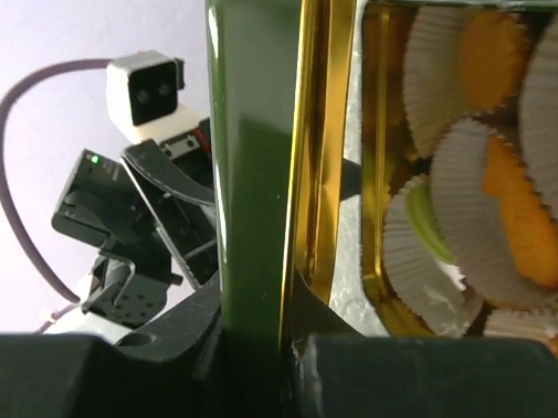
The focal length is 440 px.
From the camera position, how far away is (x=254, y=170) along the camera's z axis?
6.5cm

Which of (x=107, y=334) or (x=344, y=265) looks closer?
(x=107, y=334)

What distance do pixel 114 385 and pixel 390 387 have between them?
0.076 ft

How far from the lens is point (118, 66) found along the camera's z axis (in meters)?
0.28

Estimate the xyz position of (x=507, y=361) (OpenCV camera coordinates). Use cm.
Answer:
(1.8, 1.2, 3.4)

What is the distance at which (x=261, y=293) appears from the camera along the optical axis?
0.07m

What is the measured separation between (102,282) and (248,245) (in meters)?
0.37

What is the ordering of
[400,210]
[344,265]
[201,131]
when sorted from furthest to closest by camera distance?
[344,265], [201,131], [400,210]

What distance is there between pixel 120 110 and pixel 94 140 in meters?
0.40

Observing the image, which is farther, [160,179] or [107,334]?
[107,334]

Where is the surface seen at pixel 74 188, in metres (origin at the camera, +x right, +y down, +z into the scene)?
(-0.154, -0.016, 0.325)

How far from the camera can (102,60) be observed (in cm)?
59.6

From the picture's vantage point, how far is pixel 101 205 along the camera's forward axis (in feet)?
1.09

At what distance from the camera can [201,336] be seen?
76 millimetres

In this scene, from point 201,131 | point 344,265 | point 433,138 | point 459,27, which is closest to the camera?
point 459,27

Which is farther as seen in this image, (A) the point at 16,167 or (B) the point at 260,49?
(A) the point at 16,167

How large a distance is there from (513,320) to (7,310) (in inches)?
34.55

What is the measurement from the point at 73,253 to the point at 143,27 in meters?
0.40

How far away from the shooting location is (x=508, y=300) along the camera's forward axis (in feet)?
0.58

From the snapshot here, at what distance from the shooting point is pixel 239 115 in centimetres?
6.3

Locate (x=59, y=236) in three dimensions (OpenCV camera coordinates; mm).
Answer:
(-367, 46, 721)

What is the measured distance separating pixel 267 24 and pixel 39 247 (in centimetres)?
78.5

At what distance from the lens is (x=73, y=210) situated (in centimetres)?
33.2
